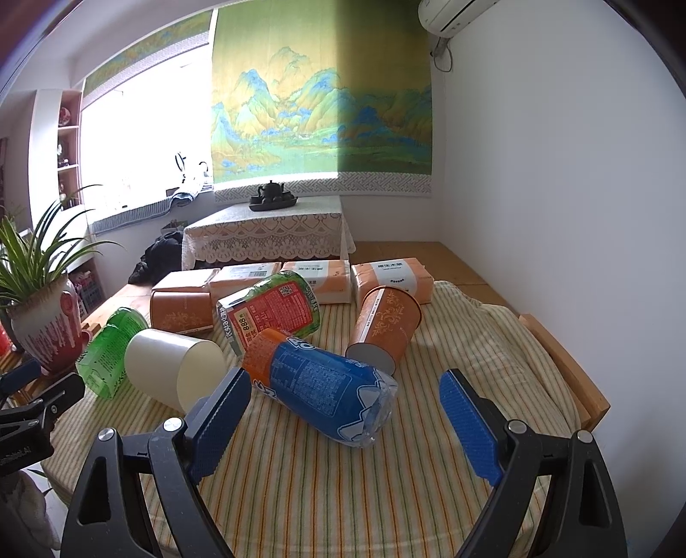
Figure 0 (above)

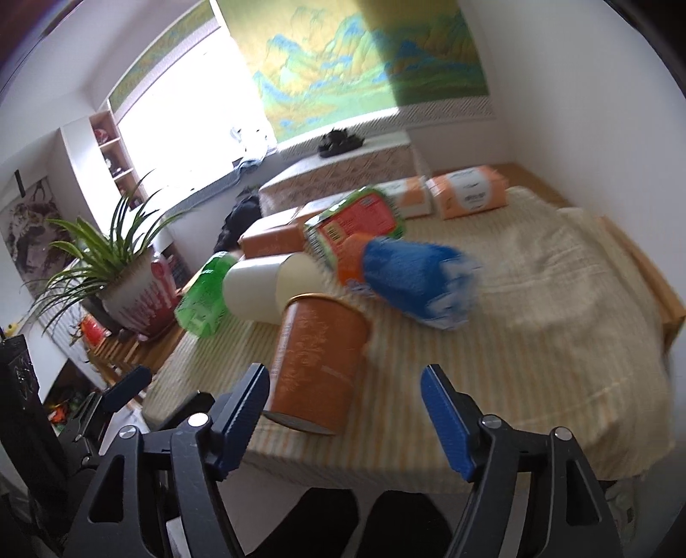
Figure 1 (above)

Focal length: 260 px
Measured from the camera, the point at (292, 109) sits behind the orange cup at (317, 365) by 1250 millimetres.
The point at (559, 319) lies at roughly 167 millimetres from the camera.
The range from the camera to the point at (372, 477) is 152 millimetres.
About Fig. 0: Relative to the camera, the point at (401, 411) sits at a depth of 228 millimetres.
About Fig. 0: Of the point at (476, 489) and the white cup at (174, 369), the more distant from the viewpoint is the white cup at (174, 369).
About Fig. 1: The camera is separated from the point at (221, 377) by 259 millimetres.
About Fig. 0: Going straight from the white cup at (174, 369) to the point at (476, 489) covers 261 millimetres.
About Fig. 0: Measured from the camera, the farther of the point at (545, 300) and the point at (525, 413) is the point at (545, 300).
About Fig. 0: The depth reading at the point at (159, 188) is 1939 millimetres.
